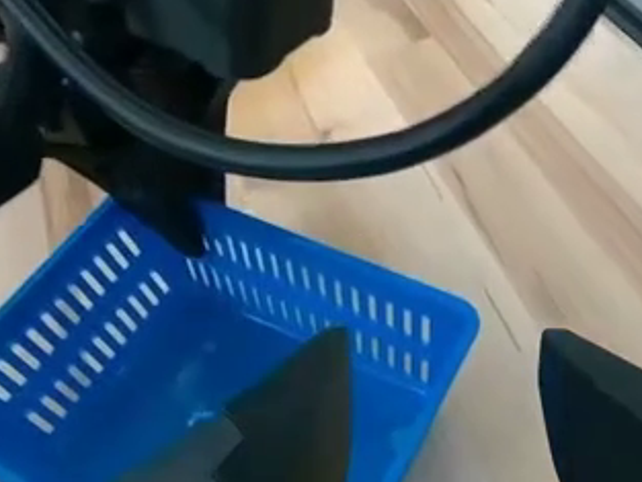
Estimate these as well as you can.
Which is closer: pixel (458, 72), pixel (550, 478)?
=> Pixel (550, 478).
Between pixel (556, 448) and pixel (456, 165), which is further from where the shot was taken?
=> Pixel (456, 165).
Can you measure pixel (524, 199) to pixel (556, 448)?
=> 8.8 inches.
Please compute the straight-line distance between pixel (563, 417) and pixel (458, 72).
=> 11.9 inches.
Give the depth of pixel (563, 417) relative to the camera.
=> 3.6 inches.
